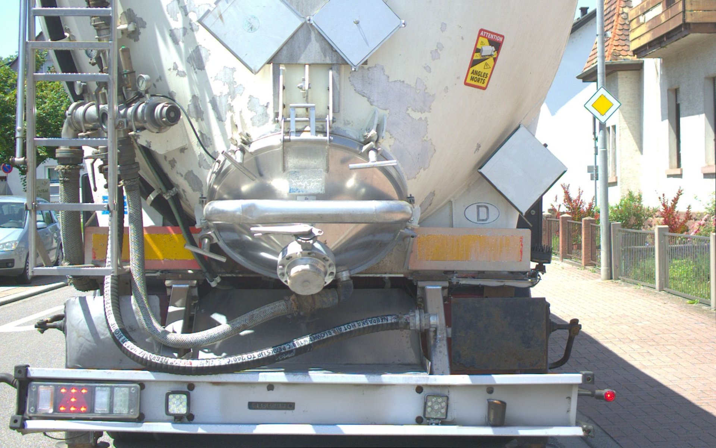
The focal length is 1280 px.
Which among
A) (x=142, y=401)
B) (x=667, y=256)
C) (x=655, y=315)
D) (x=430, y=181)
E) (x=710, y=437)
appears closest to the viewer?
(x=142, y=401)

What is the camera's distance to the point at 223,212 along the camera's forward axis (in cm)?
555

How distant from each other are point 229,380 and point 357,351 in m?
0.79

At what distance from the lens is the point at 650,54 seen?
2761 centimetres

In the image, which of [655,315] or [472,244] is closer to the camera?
[472,244]

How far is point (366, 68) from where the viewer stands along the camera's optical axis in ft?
16.6

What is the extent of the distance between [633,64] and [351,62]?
25423 mm

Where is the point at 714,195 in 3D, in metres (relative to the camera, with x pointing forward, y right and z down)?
(25.07, 7.03, -0.46)

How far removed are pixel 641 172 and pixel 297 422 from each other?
26.0 m

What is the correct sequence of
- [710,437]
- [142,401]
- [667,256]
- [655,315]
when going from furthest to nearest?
[667,256] → [655,315] → [710,437] → [142,401]

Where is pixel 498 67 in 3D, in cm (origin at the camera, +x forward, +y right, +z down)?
(549, 61, -65)

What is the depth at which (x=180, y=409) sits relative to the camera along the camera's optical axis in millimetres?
5087

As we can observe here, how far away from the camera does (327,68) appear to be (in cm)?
508

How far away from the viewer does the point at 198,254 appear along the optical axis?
18.8ft

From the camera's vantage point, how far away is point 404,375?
5643mm

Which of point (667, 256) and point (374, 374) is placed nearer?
point (374, 374)

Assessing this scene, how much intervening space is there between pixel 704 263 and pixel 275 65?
11.3m

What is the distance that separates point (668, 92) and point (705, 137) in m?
3.03

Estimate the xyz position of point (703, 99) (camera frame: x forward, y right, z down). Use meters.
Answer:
(25.71, 6.99, -2.41)

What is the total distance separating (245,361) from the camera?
18.8ft

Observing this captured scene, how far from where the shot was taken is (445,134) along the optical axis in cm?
541

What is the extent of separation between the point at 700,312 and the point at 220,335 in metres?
9.78

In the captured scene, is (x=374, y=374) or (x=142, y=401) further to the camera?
(x=374, y=374)
